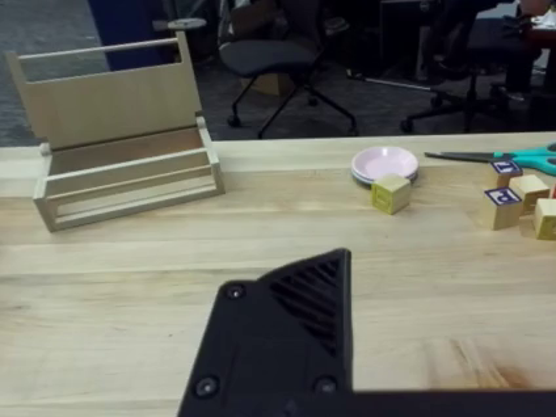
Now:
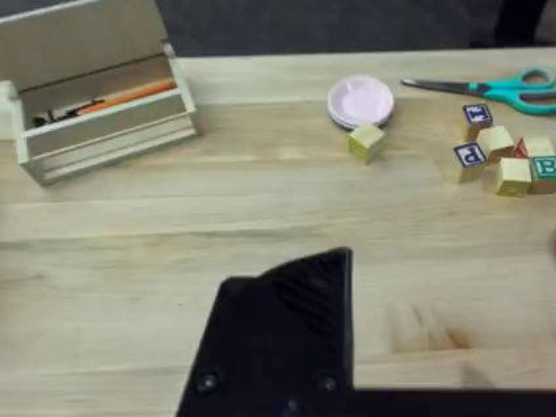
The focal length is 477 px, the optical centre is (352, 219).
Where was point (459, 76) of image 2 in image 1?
[484, 149]
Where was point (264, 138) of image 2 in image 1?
[285, 194]
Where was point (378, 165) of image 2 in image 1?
[404, 215]
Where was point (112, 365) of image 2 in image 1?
[74, 397]
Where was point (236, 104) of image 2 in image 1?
[260, 170]
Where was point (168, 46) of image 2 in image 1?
[201, 118]
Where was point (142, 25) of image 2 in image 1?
[180, 97]
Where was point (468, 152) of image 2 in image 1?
[501, 194]
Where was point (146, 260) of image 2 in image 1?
[142, 293]
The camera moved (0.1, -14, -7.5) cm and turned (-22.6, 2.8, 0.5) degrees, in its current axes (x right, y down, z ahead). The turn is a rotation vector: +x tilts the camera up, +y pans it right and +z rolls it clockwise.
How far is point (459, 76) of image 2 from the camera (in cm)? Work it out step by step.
Match in image 1: (484, 149)
Lens distortion: small
With the camera's turn undone = (484, 149) rotated by (22.6, -2.8, -0.5) degrees = (475, -66)
Disparity in y = -66 - 76 = -142 px
Pixels from centre = -66 - 219 = -285 px
Depth = (focal length · move down - pixels from centre · move ahead) / disparity = (477 · (-14) - (-285) · (-7.5)) / (-142) = (-6678 - 2137.5) / (-142) = -8815.5 / (-142) = 62.1 cm
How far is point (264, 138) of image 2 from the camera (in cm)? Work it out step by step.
Match in image 1: (285, 194)
Lens distortion: small
With the camera's turn undone = (285, 194) rotated by (22.6, -2.8, -0.5) degrees = (251, -10)
Disparity in y = -10 - 138 = -148 px
Pixels from centre = -10 - 219 = -229 px
Depth = (focal length · move down - pixels from centre · move ahead) / disparity = (477 · (-14) - (-229) · (-7.5)) / (-148) = (-6678 - 1717.5) / (-148) = -8395.5 / (-148) = 56.7 cm
